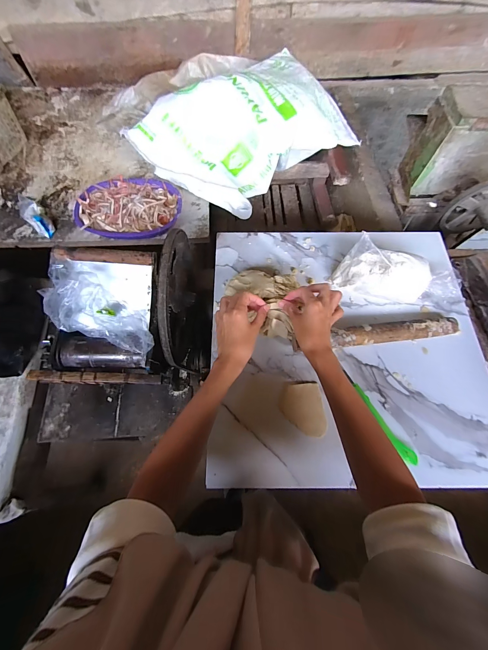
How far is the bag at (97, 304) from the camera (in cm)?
49.2
